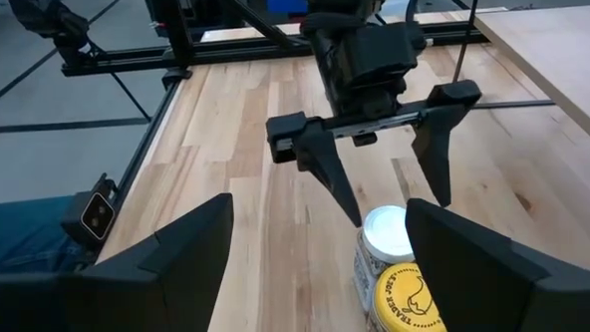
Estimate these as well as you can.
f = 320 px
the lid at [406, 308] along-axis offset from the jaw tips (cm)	6
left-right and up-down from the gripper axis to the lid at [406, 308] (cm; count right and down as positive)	(6, 10)
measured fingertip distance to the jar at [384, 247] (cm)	14
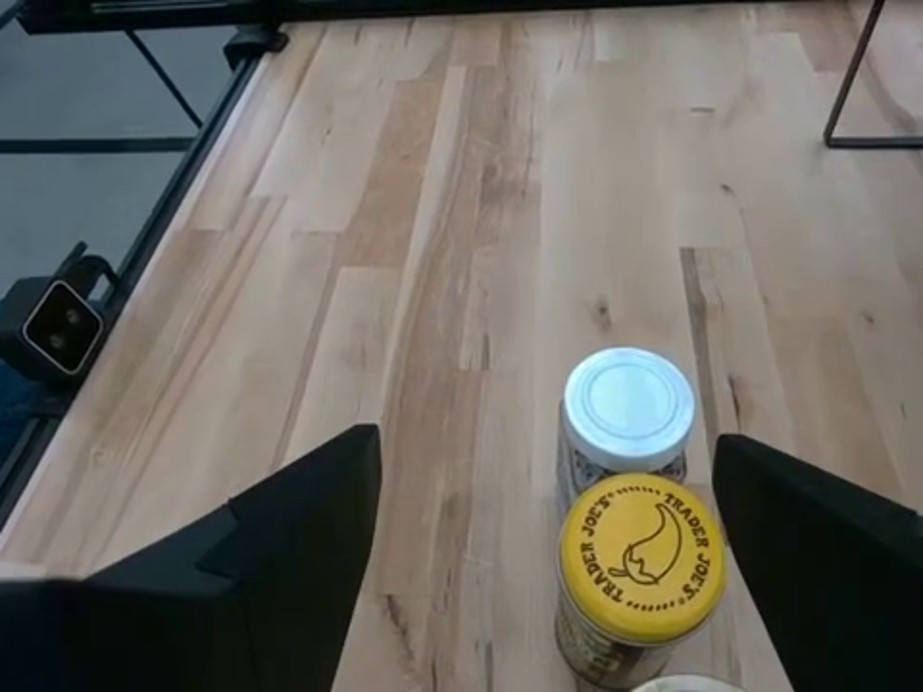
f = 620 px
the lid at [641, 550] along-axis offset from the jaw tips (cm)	5
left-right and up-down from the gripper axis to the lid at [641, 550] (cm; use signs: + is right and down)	(3, 6)
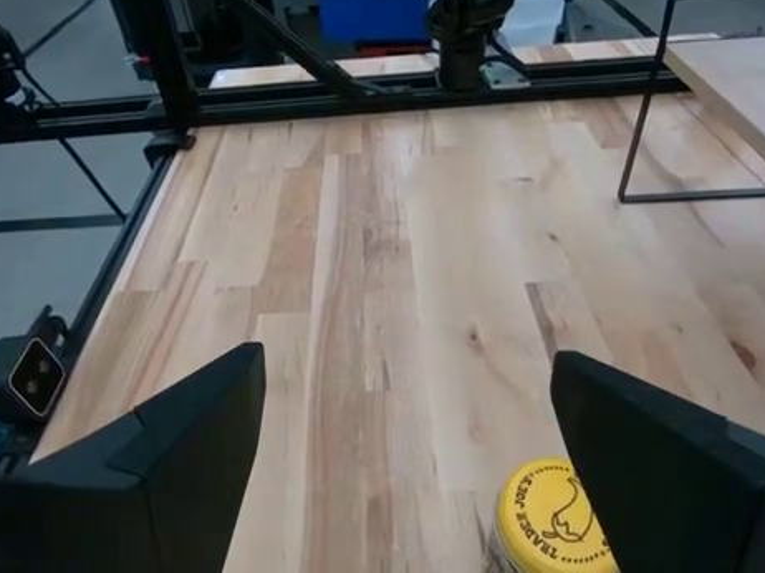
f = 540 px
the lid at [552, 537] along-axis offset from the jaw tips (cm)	5
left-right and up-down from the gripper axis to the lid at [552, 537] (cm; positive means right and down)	(6, 10)
